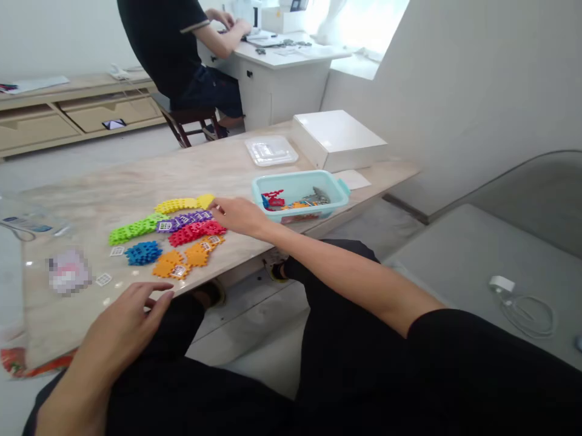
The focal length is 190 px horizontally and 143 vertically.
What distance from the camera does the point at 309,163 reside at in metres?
0.797

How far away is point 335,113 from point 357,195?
0.491m

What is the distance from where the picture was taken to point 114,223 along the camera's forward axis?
53.5cm

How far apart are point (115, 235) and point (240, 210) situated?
1.433 feet

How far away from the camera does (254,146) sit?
0.810m

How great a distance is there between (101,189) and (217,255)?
0.512 meters

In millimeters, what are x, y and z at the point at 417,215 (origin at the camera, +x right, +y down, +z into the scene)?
(751, -21, 1213)

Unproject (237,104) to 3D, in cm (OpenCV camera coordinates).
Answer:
(-32.1, -89.7, 109.9)

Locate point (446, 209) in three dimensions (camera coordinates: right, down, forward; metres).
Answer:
(0.735, -0.056, 0.979)

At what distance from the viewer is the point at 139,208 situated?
56.7 centimetres

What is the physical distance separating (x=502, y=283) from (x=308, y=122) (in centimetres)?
93.8

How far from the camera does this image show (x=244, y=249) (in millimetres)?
535

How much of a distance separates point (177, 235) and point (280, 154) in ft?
1.870

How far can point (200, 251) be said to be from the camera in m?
0.501

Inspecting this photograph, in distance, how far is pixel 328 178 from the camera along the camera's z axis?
576 millimetres

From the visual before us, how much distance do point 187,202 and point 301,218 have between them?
36.9cm

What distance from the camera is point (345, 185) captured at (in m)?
0.545

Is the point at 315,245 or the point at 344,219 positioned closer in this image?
the point at 315,245

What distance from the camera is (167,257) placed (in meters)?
0.489
